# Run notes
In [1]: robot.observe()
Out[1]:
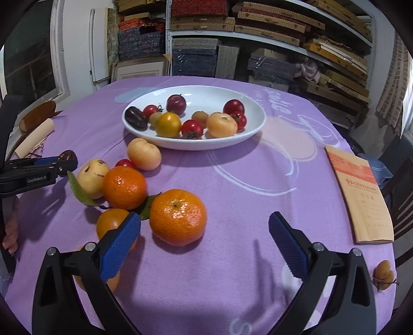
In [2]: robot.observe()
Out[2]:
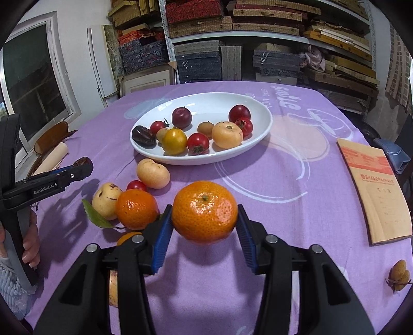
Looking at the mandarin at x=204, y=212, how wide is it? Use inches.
1.8
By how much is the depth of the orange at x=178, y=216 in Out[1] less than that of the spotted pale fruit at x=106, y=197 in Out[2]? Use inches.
1.8
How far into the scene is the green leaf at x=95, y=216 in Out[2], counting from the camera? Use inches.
5.3
